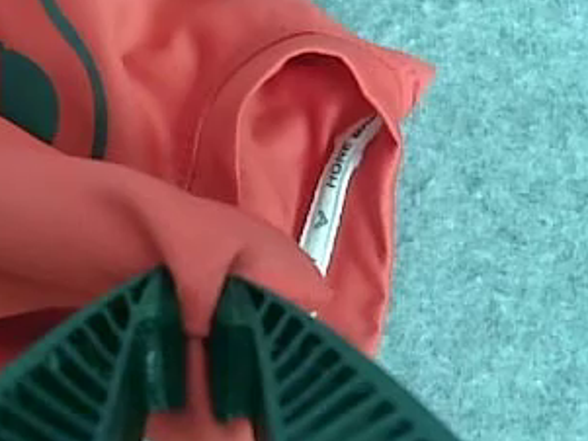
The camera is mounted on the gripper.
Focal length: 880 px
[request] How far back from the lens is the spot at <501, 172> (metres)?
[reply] 0.283m
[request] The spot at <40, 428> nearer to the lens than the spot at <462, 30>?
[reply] Yes
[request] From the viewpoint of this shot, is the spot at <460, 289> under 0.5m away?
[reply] Yes
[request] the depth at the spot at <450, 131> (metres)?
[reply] 0.283m
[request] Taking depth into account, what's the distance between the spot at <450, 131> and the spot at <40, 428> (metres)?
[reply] 0.209m
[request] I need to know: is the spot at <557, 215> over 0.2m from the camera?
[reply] Yes
